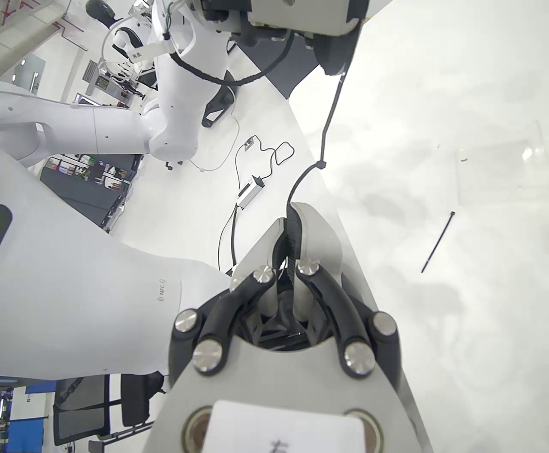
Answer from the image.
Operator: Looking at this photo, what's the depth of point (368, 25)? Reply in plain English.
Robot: Along the camera's viewing axis, point (368, 25) is 51.4 cm out.
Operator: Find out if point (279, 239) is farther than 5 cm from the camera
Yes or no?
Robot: Yes.
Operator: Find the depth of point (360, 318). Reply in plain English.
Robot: The distance from the camera to point (360, 318) is 6.9 cm.
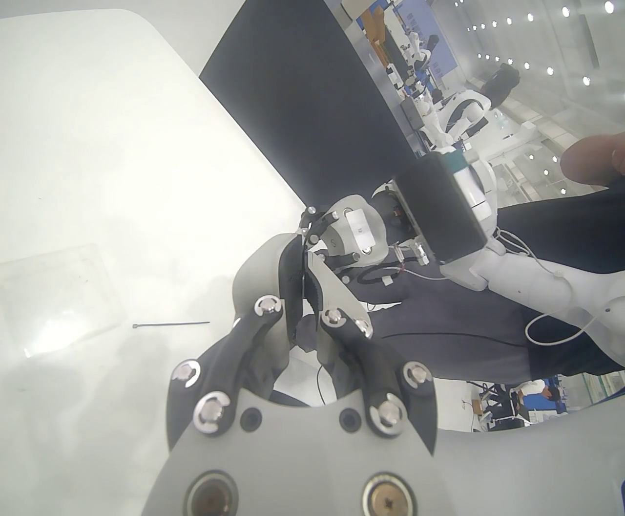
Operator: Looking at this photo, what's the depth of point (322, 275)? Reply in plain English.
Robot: Along the camera's viewing axis, point (322, 275) is 11.4 cm out.
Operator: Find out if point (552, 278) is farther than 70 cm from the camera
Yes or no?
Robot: No.
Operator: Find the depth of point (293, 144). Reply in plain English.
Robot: The distance from the camera to point (293, 144) is 77.7 cm.
